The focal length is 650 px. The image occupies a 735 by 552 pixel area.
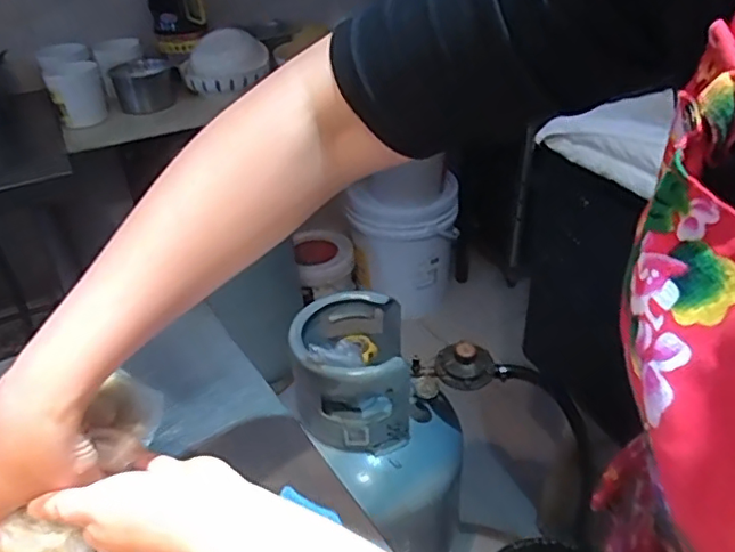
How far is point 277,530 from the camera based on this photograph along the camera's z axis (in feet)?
1.101

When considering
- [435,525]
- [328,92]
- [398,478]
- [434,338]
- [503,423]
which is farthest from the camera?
[434,338]

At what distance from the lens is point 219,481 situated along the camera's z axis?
0.361 m

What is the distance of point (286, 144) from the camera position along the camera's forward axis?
13.49 inches

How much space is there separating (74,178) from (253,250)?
1.098m

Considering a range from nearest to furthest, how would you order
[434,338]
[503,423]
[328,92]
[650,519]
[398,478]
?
[328,92] < [650,519] < [398,478] < [503,423] < [434,338]

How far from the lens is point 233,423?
0.628m

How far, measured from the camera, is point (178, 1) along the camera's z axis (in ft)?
5.386

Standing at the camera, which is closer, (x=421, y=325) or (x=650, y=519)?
(x=650, y=519)

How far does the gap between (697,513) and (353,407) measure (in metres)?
0.732

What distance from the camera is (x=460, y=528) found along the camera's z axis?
1377 mm

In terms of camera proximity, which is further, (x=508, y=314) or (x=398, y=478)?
(x=508, y=314)

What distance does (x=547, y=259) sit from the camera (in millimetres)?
1099

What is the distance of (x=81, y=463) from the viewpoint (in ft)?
1.178

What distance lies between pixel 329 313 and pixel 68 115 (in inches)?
35.17

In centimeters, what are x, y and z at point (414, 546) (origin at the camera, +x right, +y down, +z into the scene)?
(9.5, 55.6, 133.8)

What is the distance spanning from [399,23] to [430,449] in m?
0.766

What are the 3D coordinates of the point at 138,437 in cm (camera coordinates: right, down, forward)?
(-15.4, 10.9, 42.9)

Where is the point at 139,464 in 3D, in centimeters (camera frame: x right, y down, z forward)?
(-15.6, 12.9, 43.5)

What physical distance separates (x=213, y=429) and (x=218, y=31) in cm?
134.4

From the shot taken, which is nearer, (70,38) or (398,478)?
(398,478)

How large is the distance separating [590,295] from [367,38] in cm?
83.7

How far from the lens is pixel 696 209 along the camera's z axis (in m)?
0.234
